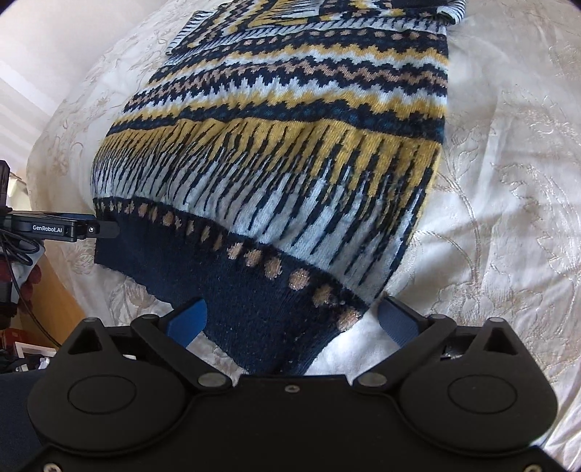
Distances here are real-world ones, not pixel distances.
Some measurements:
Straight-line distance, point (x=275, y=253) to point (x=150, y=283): 13.2 cm.
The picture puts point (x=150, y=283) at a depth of 20.7 cm.
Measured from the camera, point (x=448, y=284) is 11.4 cm away.
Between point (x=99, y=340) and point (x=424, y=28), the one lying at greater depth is point (x=424, y=28).
